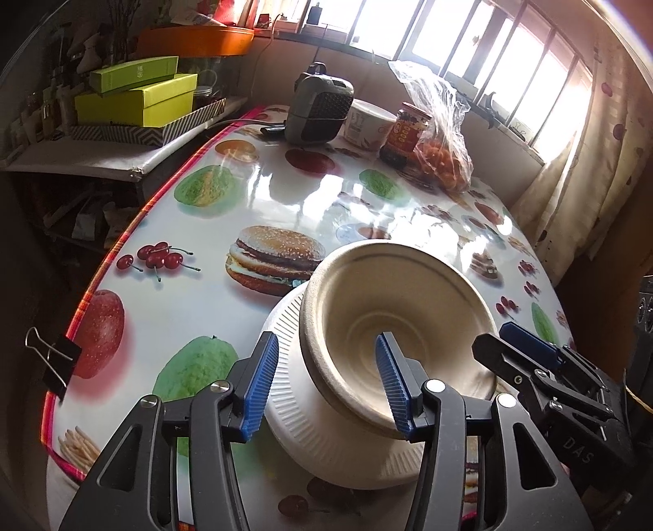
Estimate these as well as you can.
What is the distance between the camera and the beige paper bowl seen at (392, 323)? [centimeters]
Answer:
Around 18.3 cm.
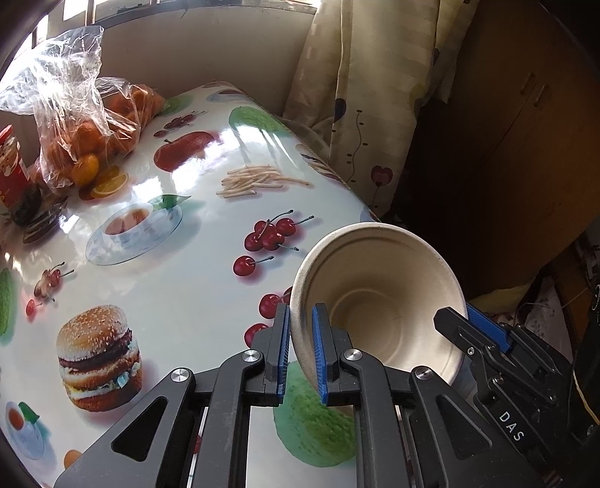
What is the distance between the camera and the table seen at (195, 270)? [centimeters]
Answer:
Around 17.3 cm.
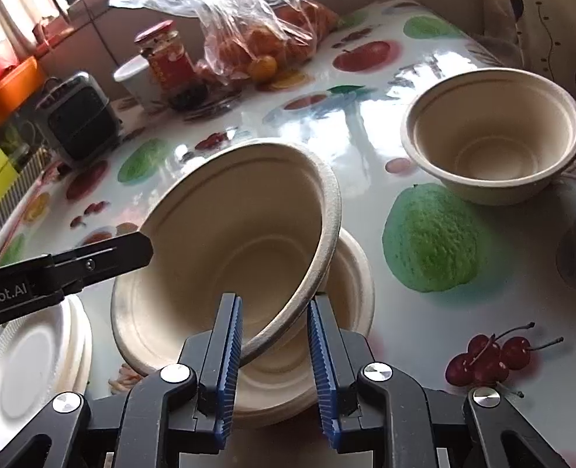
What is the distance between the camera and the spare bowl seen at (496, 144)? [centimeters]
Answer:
Around 24.2 cm.
